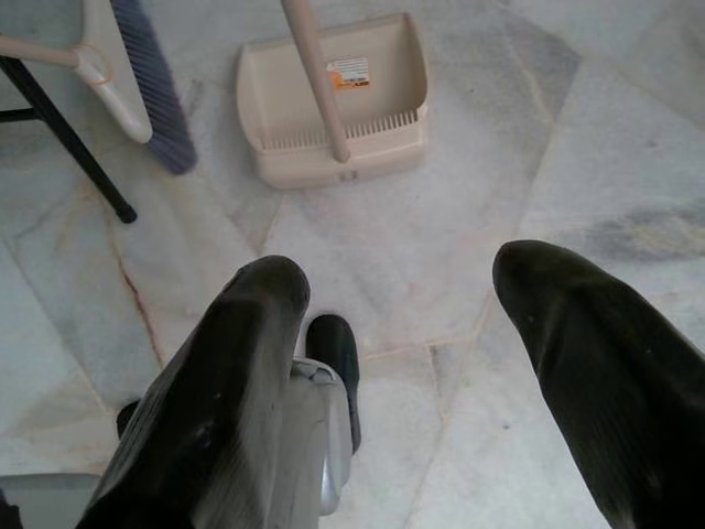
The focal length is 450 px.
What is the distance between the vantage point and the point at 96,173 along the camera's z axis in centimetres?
60.1

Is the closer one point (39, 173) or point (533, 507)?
point (533, 507)

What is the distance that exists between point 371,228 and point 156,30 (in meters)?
0.47

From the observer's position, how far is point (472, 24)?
26.49 inches

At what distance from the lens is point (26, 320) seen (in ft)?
2.26

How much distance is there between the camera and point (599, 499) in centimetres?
6.9

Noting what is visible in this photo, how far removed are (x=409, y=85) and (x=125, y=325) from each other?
553 mm

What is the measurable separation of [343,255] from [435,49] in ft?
1.12

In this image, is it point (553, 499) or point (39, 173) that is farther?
point (39, 173)

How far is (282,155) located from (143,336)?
347 millimetres

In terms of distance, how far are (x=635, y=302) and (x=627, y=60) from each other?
0.75 m

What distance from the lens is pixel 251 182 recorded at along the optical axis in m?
0.68

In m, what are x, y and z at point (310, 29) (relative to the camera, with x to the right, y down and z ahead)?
(-0.030, -0.160, 0.311)

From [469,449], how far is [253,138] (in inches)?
20.49

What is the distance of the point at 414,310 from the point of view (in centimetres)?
64.3

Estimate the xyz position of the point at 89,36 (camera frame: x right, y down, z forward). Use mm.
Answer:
(-337, -283, 569)

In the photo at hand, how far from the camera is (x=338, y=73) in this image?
0.68 m

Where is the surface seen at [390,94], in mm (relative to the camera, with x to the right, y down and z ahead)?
(56, -245, 668)

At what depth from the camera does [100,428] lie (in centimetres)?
66.6

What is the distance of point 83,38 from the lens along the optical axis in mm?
567
